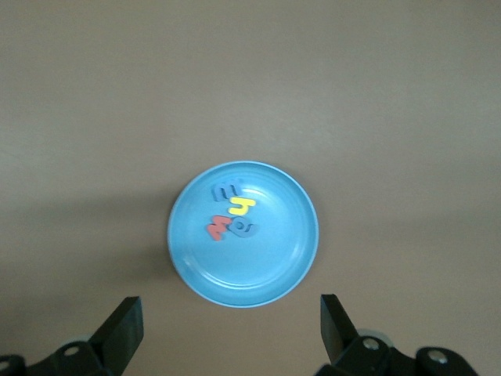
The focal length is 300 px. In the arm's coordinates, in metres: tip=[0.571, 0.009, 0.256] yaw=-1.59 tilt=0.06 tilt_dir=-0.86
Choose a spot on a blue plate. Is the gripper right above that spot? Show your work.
Blue plate: pixel (243, 231)
Spot straight below the gripper: (234, 219)
Offset right in the picture ~ 0.010 m
Offset up in the picture ~ -0.017 m
Picture right, in the arm's axes = (cos(yaw), sin(yaw)) = (cos(-1.59), sin(-1.59)) = (-0.019, -1.000)
Picture up, in the arm's axes = (-sin(yaw), cos(yaw)) = (1.000, -0.019)
Move = offset right * picture right + offset up * picture up = 0.010 * (-0.019, -1.000) + (-0.017) * (1.000, -0.019) = (-0.017, -0.010) m
Goal = tip + move = (0.571, 0.009) + (-0.017, -0.010) = (0.554, -0.001) m
Length of the move = sqrt((-0.017)**2 + (-0.010)**2) = 0.01972 m
Lined up (within 0.02 m)? 0.01972 < 0.02, so yes
